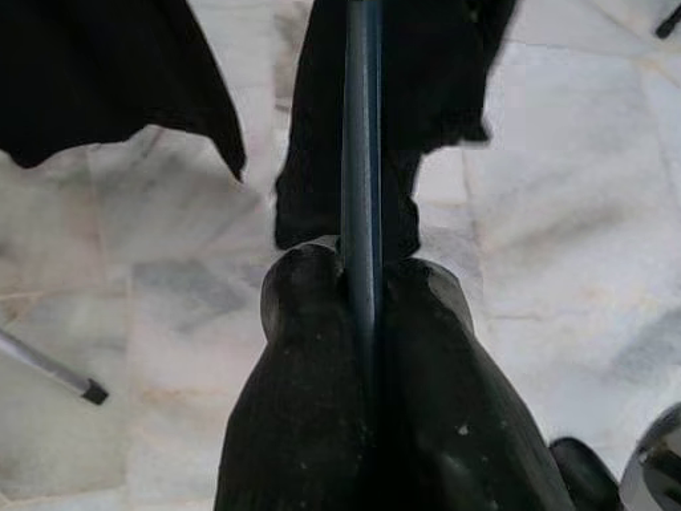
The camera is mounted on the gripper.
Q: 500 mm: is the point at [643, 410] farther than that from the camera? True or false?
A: True.
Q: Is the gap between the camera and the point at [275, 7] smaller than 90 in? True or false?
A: True.
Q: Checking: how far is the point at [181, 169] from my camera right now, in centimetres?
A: ~90.5 cm.
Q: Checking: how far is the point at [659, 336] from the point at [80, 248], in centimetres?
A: ~90.1 cm.
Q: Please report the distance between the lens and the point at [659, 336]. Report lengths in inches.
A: ~31.4 in.
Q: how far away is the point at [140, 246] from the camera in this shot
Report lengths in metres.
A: ~0.860 m.
